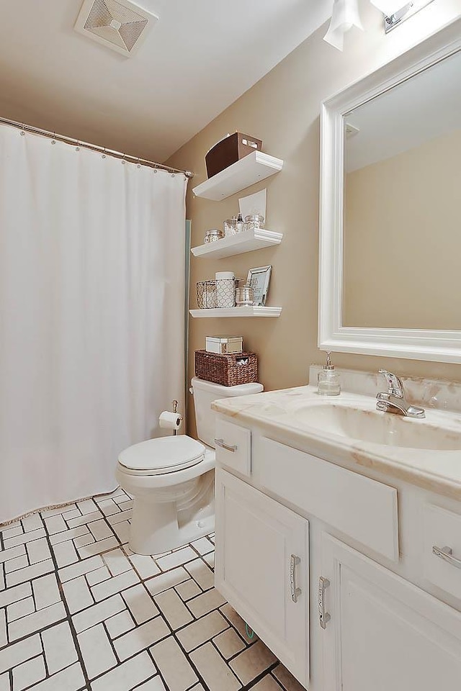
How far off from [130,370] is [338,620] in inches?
69.0

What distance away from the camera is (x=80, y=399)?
212 centimetres

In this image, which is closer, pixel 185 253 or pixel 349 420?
pixel 349 420

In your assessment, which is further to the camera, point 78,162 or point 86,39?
point 78,162

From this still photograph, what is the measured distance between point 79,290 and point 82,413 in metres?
0.70

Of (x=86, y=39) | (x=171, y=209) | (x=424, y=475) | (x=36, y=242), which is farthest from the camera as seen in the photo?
(x=171, y=209)

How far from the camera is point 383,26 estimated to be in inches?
50.2

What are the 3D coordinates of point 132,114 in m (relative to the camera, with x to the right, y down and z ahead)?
(-0.56, -1.34, 2.15)

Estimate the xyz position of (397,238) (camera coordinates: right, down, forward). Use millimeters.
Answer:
(565, -362, 1258)

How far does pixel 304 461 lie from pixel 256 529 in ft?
1.03

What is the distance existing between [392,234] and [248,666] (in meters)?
1.45

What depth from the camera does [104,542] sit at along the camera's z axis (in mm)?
1751

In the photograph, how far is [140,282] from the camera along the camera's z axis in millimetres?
2311

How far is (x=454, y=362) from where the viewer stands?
1074mm

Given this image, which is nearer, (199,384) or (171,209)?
(199,384)

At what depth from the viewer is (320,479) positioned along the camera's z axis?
33.9 inches

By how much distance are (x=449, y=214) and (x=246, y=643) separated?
1494 millimetres

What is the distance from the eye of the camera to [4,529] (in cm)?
187

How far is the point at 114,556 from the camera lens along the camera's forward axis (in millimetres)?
1648

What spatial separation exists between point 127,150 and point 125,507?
232 cm

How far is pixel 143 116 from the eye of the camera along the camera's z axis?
7.09 ft

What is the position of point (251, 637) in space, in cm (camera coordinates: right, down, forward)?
(7, 96, 122)

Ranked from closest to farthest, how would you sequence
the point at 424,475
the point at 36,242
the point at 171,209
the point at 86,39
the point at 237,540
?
1. the point at 424,475
2. the point at 237,540
3. the point at 86,39
4. the point at 36,242
5. the point at 171,209
